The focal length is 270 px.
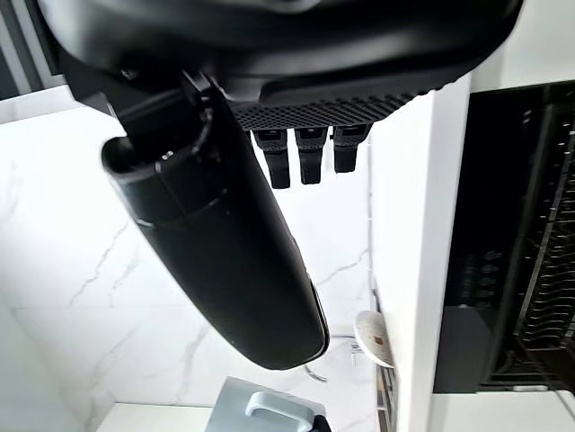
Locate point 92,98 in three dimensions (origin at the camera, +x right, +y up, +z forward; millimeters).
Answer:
(-36, 23, 50)

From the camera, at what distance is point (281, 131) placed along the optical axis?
12.0 centimetres

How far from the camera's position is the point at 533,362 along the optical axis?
0.521m

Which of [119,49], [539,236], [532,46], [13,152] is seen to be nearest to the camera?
[119,49]

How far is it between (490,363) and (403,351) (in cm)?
17.3

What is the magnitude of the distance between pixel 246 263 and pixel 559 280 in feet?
1.978

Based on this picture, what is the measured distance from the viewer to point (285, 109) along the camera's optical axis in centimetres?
7.0

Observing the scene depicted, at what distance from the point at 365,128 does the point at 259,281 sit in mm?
94

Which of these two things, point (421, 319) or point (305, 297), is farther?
point (421, 319)

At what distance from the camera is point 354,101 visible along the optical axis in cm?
6.6

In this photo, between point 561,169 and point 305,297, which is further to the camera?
point 561,169

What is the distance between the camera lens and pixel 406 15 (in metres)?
0.044

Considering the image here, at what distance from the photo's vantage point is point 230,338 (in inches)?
3.13

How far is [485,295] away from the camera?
468 mm

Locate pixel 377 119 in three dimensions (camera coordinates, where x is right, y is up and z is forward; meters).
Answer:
(0.028, 0.032, 0.085)

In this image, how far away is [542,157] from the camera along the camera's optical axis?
14.63 inches

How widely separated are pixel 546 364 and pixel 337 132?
27.10 inches

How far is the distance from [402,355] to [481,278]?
21.7 cm

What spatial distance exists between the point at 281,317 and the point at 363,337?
763 mm

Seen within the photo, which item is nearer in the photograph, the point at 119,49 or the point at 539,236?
the point at 119,49

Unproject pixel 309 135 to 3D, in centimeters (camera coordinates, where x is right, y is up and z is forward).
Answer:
(1.1, 4.3, 13.3)

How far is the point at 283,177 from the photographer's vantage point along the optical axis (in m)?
0.178

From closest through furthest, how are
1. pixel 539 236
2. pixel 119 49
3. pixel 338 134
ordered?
pixel 119 49, pixel 338 134, pixel 539 236
